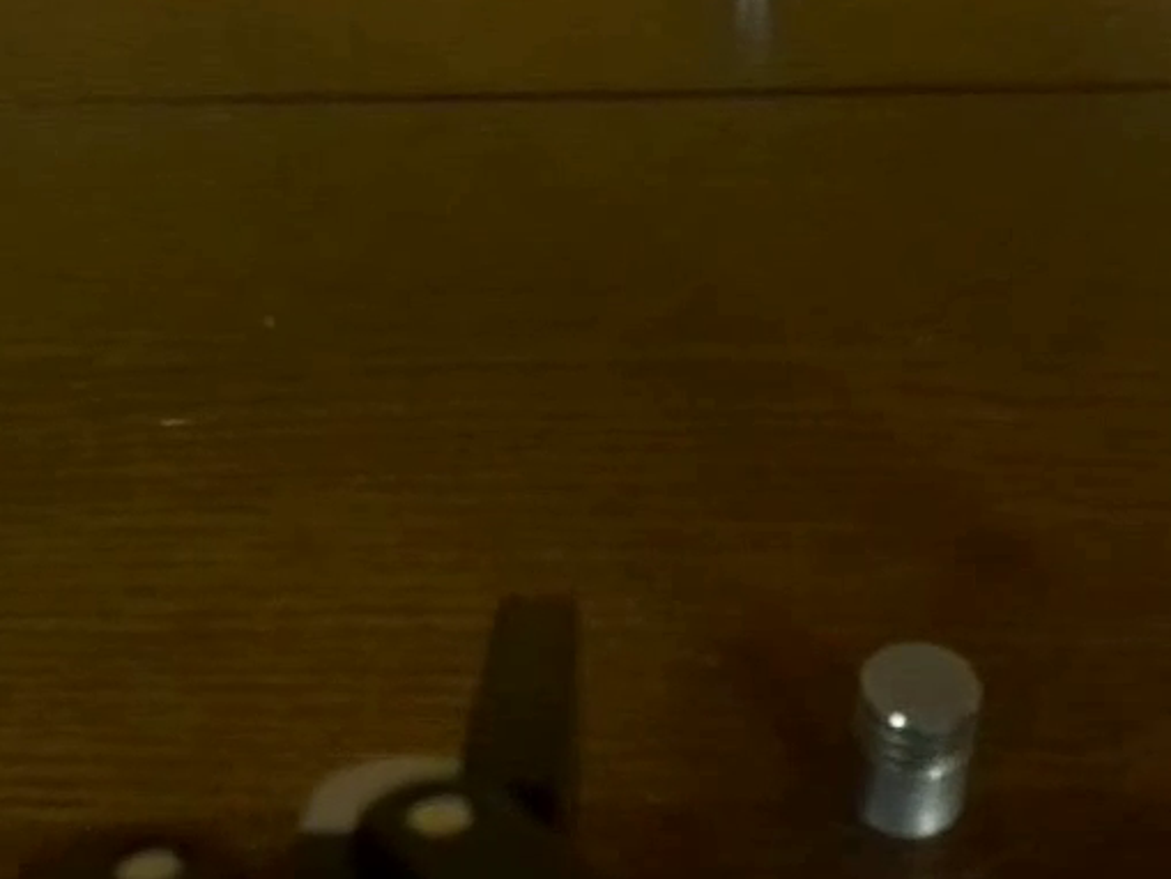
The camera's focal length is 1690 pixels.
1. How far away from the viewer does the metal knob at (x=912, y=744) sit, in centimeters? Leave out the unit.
16.5
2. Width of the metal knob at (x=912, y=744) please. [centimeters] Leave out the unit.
1.1
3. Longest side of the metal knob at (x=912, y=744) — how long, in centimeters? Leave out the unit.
2.0
